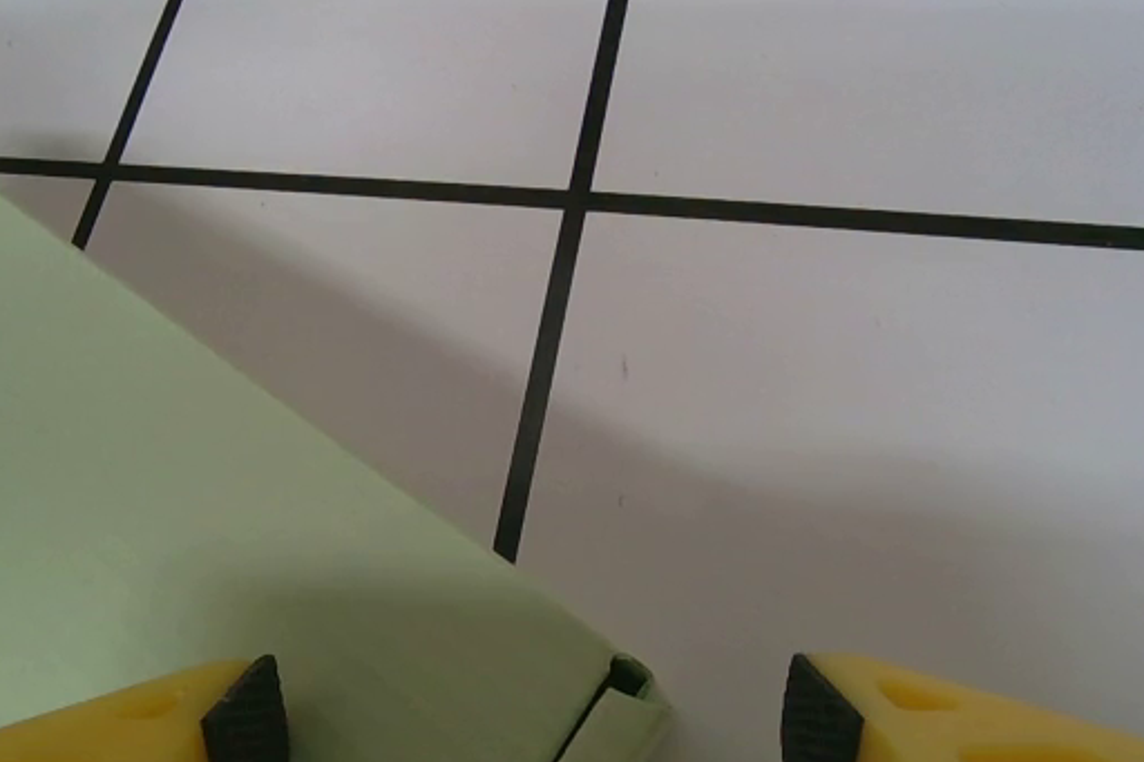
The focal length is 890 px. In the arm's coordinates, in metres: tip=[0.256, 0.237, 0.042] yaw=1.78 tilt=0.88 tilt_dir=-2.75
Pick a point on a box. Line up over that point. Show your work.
Box: at (65, 483)
Going straight down, the gripper lands at: (534, 706)
Error right in the image ≈ -0.059 m
Error up in the image ≈ 0.028 m
Image right, in the arm's axes = (cos(yaw), sin(yaw)) = (cos(1.78), sin(1.78)) = (-0.208, 0.978)
Image up, in the arm's axes = (-sin(yaw), cos(yaw)) = (-0.978, -0.208)
Move = error right × image right + error up × image up = -0.059 × (-0.208, 0.978) + 0.028 × (-0.978, -0.208) = (-0.015, -0.064) m
New position = tip + move = (0.256, 0.237) + (-0.015, -0.064) = (0.241, 0.173) m
Length of the move = √((-0.015)² + (-0.064)²) = 0.066 m
Lined up to begin with (within 0.02 m)? 0.066 ≥ 0.02, so no
